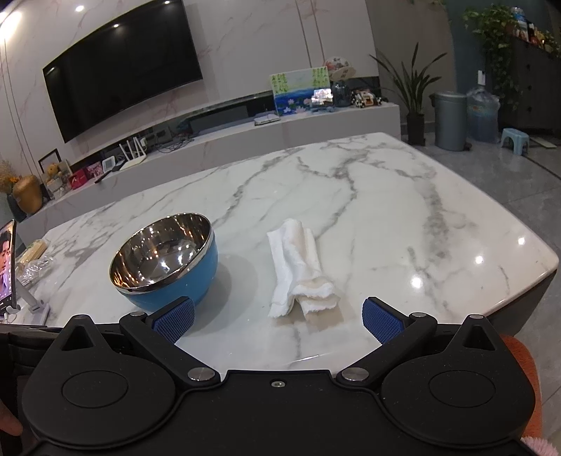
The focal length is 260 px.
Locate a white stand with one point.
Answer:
(27, 297)

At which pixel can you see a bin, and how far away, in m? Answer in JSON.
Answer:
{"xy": [451, 119], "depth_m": 1.282}

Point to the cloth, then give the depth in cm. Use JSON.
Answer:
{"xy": [300, 270], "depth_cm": 24.1}

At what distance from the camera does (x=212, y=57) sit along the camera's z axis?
1319 millimetres

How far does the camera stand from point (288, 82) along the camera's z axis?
4.733 ft

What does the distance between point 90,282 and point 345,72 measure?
1.648 metres

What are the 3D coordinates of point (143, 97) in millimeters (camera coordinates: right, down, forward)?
(-852, -878, 1327)

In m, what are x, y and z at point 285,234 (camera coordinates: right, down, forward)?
(0.007, -0.003, 0.293)

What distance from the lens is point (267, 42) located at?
1305 millimetres

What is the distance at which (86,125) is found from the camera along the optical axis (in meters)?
1.339

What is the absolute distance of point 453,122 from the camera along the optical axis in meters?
1.284

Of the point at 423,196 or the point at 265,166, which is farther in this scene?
the point at 265,166

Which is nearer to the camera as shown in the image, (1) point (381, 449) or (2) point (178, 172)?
(1) point (381, 449)

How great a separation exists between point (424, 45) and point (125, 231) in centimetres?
212.7

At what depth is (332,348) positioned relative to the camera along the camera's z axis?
0.200 meters

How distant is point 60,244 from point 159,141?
1.279 metres

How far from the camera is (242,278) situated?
0.292 meters

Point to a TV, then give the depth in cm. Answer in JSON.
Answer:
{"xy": [123, 67], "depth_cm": 118.1}

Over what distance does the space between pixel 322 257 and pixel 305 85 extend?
5.016ft

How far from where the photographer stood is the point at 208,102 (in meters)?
1.484

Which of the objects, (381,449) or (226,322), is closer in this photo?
(381,449)
